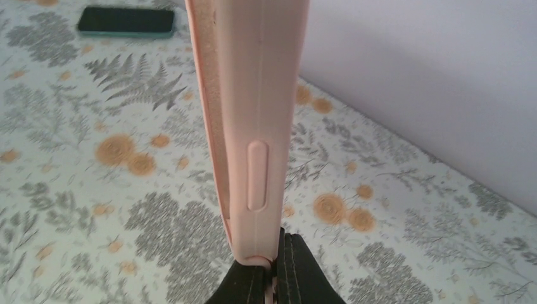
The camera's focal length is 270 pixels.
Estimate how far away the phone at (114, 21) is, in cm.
43.4
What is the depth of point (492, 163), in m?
0.350
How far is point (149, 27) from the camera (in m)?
0.447
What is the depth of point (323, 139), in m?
0.384
